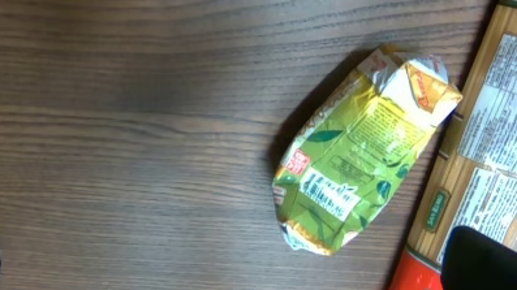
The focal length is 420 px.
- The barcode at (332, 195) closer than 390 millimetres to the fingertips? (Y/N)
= Y
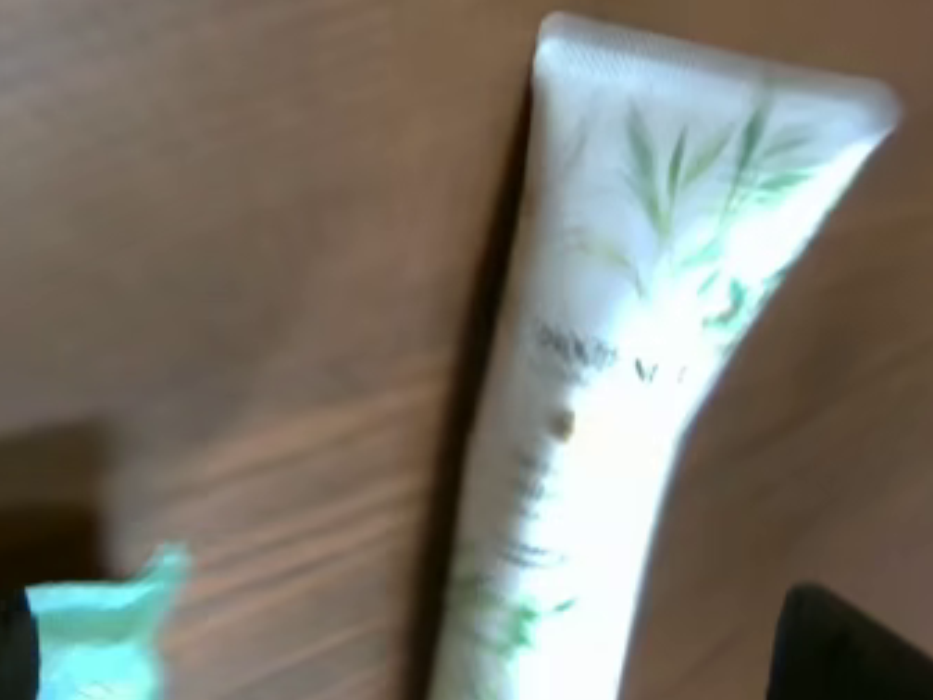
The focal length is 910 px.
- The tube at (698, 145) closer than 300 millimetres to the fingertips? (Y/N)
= Y
